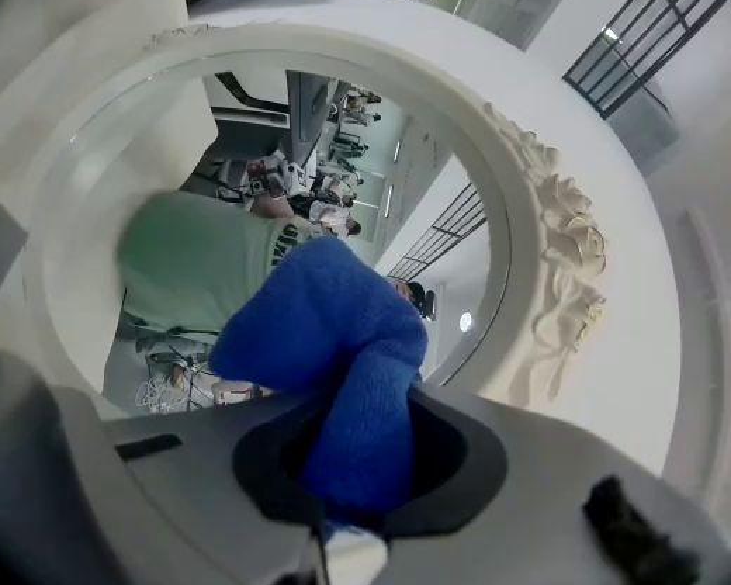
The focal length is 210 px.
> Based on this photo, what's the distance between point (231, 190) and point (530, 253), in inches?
64.7 inches
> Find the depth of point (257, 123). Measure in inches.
27.4 inches
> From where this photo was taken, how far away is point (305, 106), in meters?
0.670 meters
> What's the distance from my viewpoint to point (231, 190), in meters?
1.225 meters
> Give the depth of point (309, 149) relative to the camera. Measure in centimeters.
103.0 centimeters
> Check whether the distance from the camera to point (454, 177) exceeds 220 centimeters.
yes
